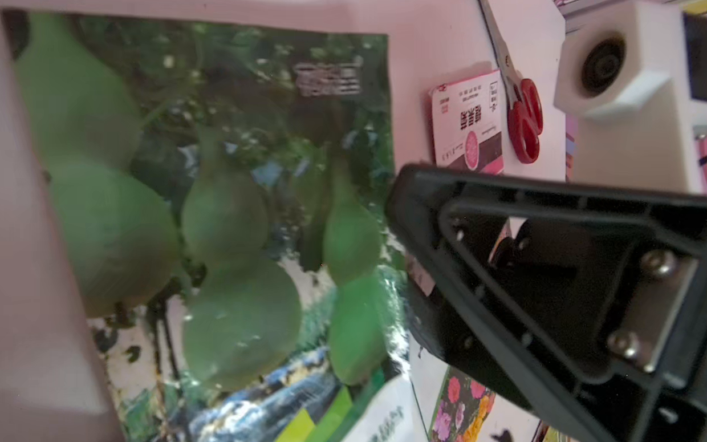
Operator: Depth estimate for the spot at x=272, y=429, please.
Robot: 12.3 cm.
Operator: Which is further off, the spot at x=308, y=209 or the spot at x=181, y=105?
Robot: The spot at x=308, y=209.
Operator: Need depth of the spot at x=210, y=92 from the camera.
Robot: 10.7 cm.
